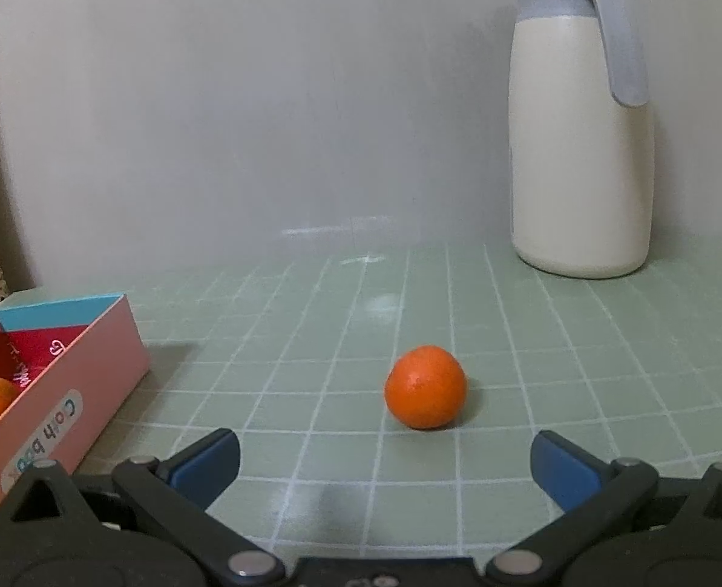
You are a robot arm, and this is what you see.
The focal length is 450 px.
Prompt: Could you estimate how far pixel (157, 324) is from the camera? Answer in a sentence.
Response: It's about 362 millimetres away.

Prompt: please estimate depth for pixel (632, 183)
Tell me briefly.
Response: Depth: 287 millimetres.

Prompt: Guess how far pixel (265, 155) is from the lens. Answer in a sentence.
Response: The camera is 468 millimetres from pixel (265, 155).

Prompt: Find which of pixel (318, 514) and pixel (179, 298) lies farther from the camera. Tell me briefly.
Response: Pixel (179, 298), by depth.

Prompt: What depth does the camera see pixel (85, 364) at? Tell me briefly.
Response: Approximately 220 millimetres.

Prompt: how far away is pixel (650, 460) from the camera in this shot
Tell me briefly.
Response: Roughly 157 millimetres.

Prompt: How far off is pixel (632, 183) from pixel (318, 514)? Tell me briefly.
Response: Somewhere around 307 millimetres.

